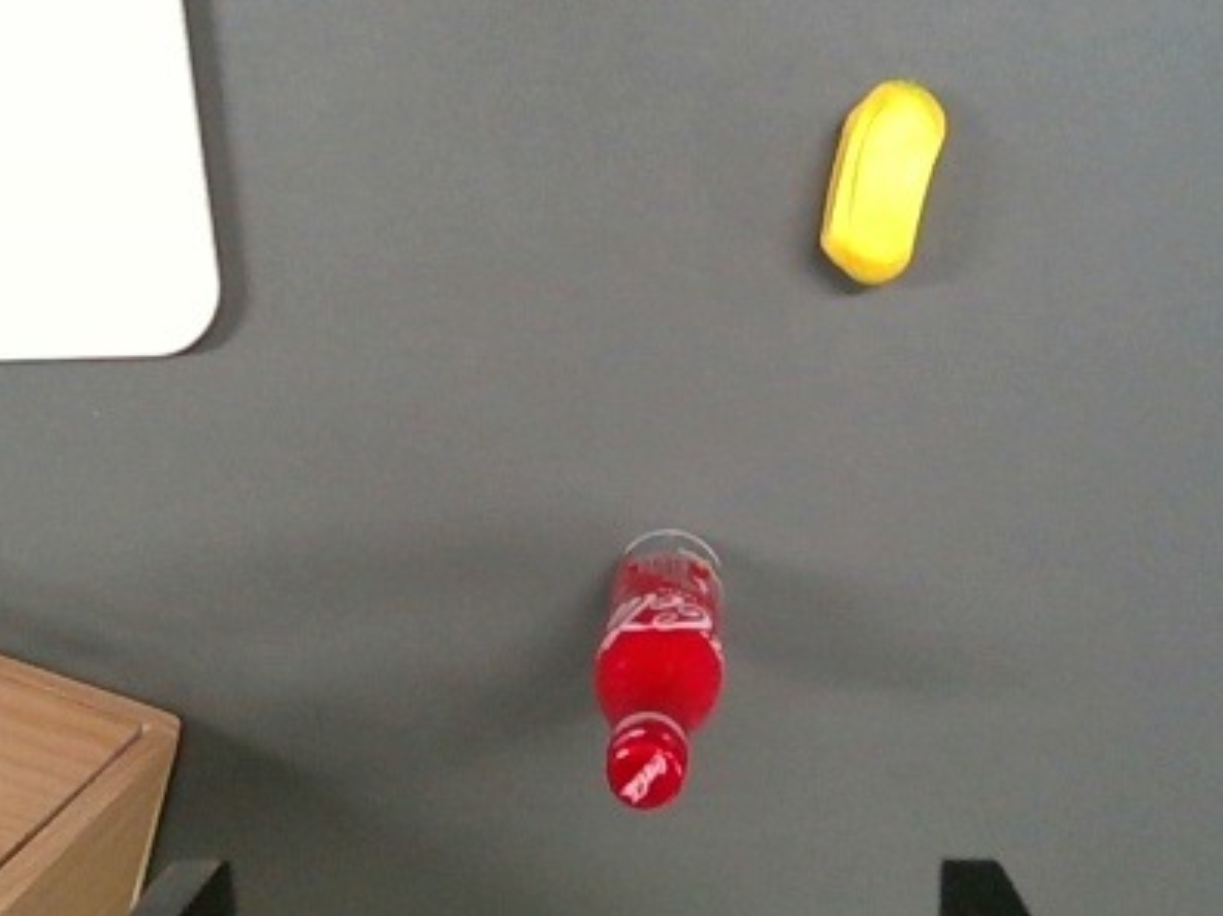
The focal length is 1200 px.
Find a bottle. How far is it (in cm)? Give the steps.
Pixel: (657, 666)
Edges: (596, 669), (722, 669)
Apparent size = 722 - 596 = 126 px
True size ≈ 5.1 cm
Depth = focal length * true size / apparent size = 1200 * 5.1 / 126 = 48.6 cm
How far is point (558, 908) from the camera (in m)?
0.64
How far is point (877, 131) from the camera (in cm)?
48.3
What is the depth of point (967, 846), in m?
0.62
